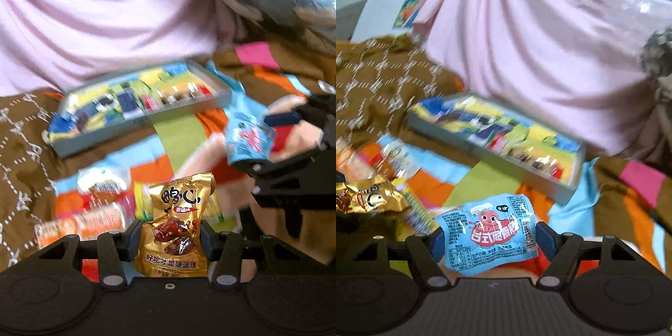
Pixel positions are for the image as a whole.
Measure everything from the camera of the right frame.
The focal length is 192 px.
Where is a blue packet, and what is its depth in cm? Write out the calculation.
Position in the image: (490, 232)
Opposite edges: (477, 200), (496, 267)
Span in pixels = sqrt((496 - 477)^2 + (267 - 200)^2) = 70 px
Real span ≈ 5.3 cm
Depth = focal length * real span / span in pixels = 192 * 5.3 / 70 = 14.5 cm
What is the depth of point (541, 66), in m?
0.461
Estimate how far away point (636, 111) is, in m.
0.431
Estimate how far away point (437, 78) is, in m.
0.416
